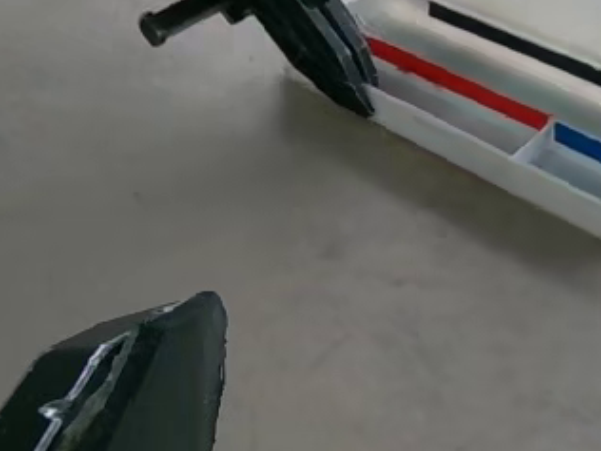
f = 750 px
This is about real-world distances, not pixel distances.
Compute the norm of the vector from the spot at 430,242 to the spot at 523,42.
Roughly 126 mm.
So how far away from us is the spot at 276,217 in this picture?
About 294 mm from the camera.
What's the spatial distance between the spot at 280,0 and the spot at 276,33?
approx 15 mm
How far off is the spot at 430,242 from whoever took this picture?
Somewhere near 277 mm.
